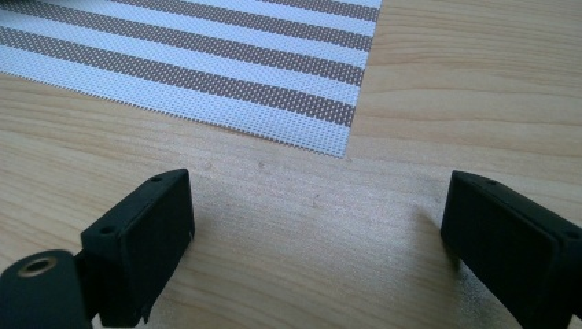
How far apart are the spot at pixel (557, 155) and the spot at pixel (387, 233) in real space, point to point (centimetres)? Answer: 7.8 cm.
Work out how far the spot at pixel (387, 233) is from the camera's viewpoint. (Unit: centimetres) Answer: 10.2 cm.
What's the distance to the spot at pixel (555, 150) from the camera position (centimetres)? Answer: 11.7 cm.
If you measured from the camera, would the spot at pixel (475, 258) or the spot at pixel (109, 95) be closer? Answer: The spot at pixel (475, 258).
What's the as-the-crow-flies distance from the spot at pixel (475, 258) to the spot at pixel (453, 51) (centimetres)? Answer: 10.8 cm.
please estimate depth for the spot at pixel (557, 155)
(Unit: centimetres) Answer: 11.6 cm.
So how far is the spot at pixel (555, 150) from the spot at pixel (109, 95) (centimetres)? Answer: 18.7 cm.
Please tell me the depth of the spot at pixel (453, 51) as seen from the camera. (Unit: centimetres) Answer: 14.3 cm.
